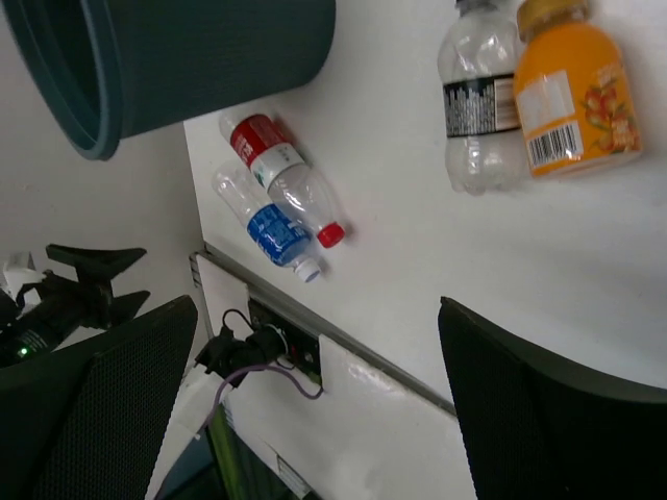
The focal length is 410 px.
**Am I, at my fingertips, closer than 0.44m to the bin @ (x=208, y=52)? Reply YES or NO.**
YES

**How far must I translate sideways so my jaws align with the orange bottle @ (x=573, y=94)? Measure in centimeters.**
right 14.8cm

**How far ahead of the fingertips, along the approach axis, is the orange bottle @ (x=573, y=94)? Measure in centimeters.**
14.6cm

